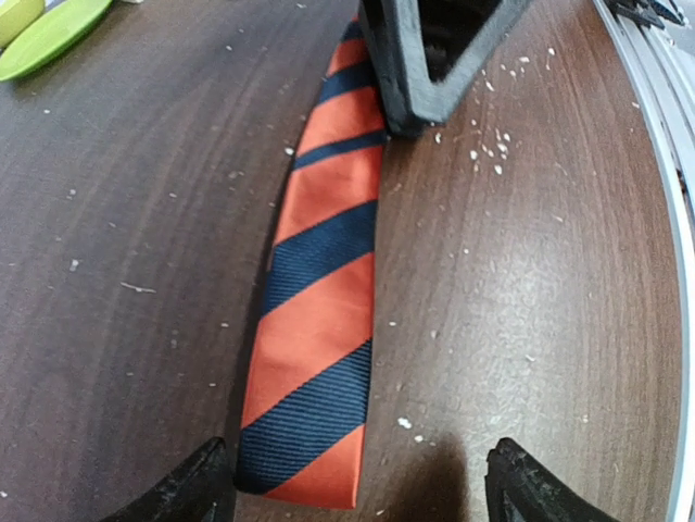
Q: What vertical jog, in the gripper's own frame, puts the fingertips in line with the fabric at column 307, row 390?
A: Jog 1.7cm up.
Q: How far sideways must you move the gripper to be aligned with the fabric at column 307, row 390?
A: From here, 1.5cm to the left.
